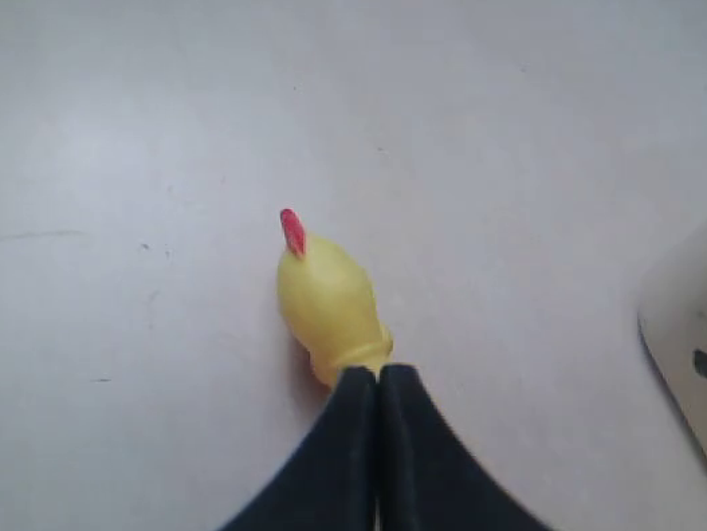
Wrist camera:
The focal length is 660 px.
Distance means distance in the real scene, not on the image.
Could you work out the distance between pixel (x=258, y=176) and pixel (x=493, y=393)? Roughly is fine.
15 cm
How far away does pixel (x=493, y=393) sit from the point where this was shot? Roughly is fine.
30 cm
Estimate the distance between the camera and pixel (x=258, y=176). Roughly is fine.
33 cm
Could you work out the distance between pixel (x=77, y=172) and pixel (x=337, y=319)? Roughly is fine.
15 cm
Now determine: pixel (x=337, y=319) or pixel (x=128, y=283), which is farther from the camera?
pixel (x=128, y=283)
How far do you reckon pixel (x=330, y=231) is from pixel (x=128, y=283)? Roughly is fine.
10 cm
